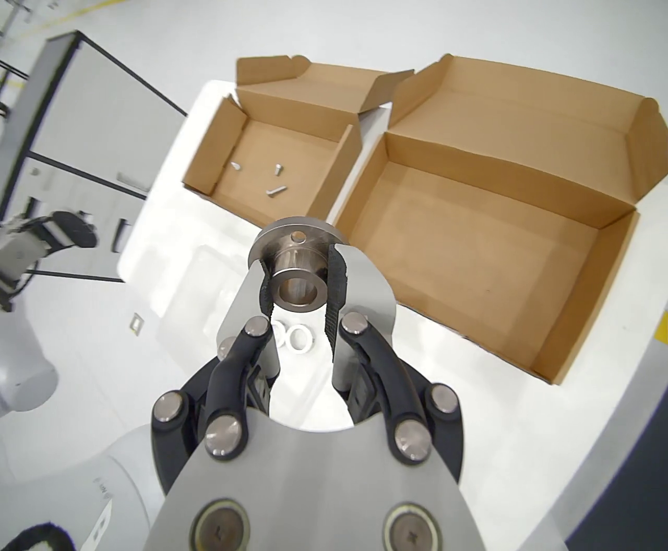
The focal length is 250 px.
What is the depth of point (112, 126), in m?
0.777
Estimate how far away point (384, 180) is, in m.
0.416
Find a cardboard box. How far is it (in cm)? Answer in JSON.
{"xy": [494, 198], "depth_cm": 34.7}
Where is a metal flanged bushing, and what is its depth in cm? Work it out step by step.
Location: (293, 246)
Endpoints: (277, 305), (309, 217)
Size in pixels = √((309 - 277)² + (305 - 217)²) = 94 px
True size ≈ 4.7 cm
Depth = focal length × true size / size in pixels = 250 × 4.7 / 94 = 12.5 cm
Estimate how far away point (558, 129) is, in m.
0.330
